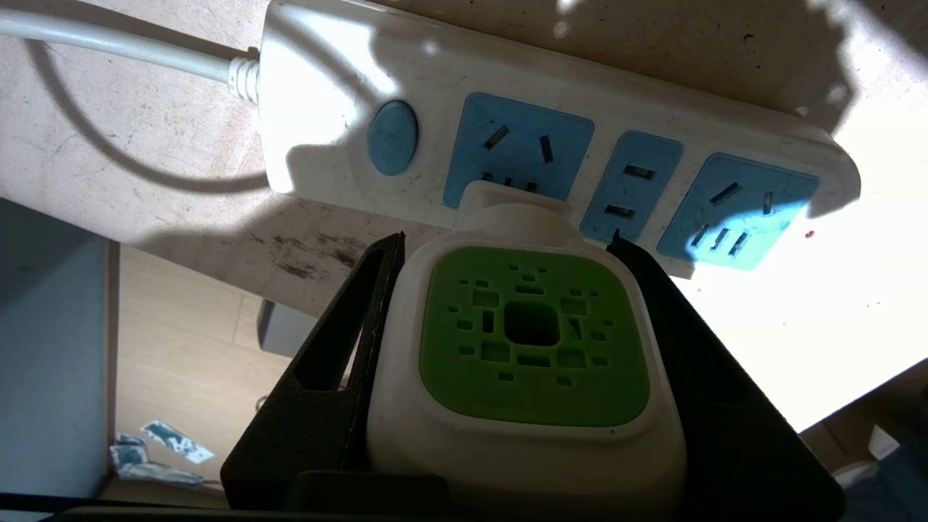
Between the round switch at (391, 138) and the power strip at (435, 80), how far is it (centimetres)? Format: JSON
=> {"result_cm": 1.9}
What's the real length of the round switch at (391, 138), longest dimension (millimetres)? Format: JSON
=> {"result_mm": 21}
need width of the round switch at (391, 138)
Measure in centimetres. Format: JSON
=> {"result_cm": 1.4}
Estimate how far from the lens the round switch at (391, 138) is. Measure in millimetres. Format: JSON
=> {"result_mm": 127}
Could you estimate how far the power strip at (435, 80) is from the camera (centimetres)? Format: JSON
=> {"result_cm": 11.9}
